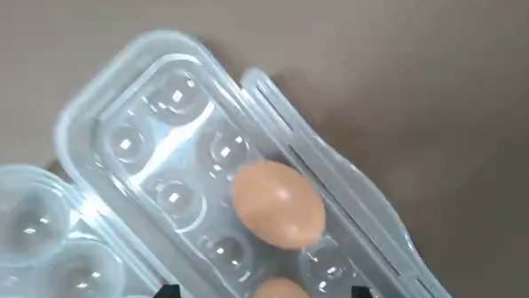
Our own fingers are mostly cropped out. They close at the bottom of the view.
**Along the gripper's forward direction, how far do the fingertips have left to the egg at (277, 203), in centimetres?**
3.2 cm

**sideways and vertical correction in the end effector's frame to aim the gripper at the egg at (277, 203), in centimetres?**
Right by 0.3 cm, up by 3.7 cm

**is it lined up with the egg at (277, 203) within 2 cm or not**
No

